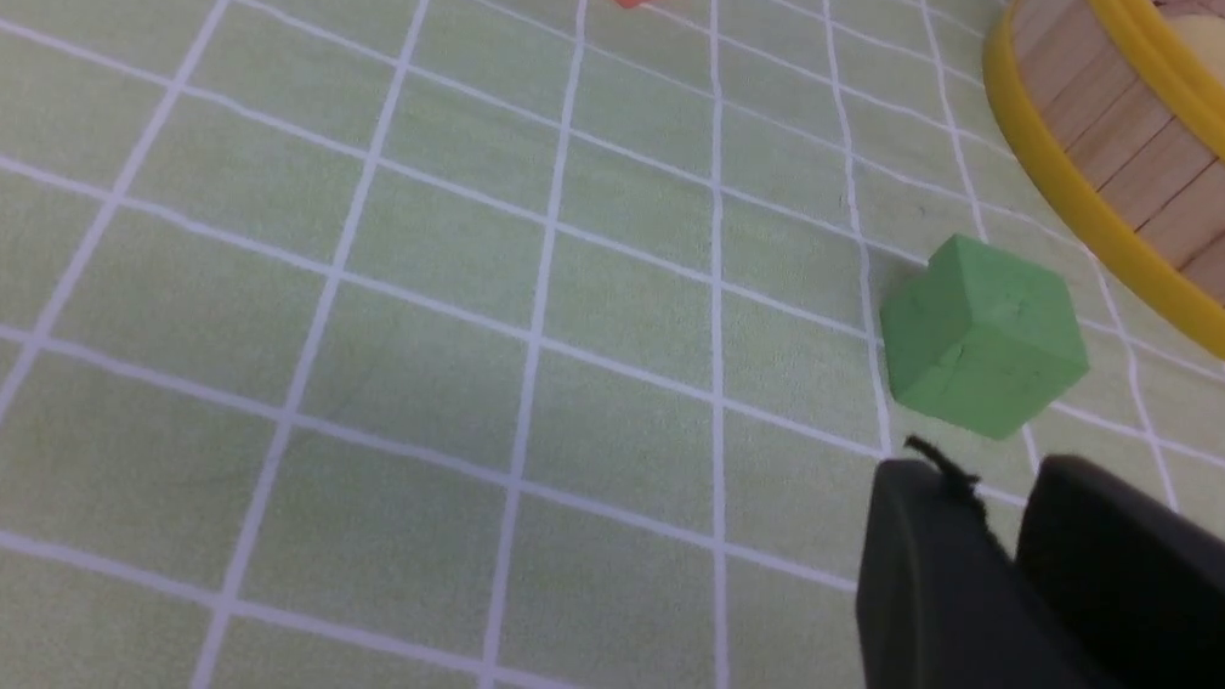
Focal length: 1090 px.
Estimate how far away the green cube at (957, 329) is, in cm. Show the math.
Physical size ≈ 5.4 cm
Edges: (884, 302), (1081, 376)
Size in pixels = √((1081 − 884)² + (376 − 302)²) = 210 px
Depth = focal length × physical size / size in pixels = 1090 × 5.4 / 210 = 28.0 cm
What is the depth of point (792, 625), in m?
0.235
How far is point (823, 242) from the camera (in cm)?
32.7
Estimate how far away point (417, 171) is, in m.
0.277
